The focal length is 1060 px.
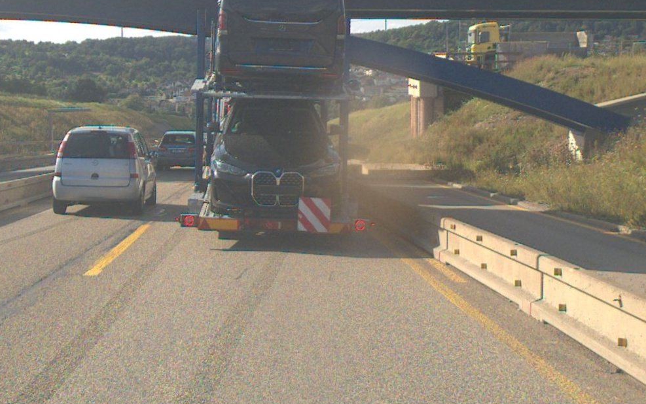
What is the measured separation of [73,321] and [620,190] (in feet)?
47.6

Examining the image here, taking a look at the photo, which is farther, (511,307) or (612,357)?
(511,307)

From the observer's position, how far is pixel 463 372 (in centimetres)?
695

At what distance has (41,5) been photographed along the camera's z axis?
1610 inches

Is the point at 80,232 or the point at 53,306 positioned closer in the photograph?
the point at 53,306

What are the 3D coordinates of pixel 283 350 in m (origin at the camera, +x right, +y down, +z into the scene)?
(-0.29, 1.00, 7.57)

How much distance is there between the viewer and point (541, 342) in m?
8.14

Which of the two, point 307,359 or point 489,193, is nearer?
point 307,359

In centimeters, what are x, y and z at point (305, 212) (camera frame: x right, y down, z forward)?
(-23, 12, 1334)

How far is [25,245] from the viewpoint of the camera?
14.0 m

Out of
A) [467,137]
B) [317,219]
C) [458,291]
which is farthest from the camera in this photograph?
[467,137]

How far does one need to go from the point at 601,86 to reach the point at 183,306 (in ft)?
167

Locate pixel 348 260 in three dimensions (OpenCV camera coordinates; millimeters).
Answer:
(312, 687, 13178)

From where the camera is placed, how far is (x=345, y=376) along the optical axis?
22.3ft

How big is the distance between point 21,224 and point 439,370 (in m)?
11.8

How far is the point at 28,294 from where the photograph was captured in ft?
31.9

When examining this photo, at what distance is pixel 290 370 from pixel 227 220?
22.8 feet

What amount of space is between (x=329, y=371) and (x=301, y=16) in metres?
8.01

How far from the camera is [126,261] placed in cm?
1247

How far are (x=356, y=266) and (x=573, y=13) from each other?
37373 mm

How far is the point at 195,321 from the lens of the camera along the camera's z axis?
8.55 meters

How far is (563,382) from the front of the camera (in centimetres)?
673

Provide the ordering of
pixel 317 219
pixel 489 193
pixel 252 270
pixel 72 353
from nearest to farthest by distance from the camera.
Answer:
pixel 72 353, pixel 252 270, pixel 317 219, pixel 489 193
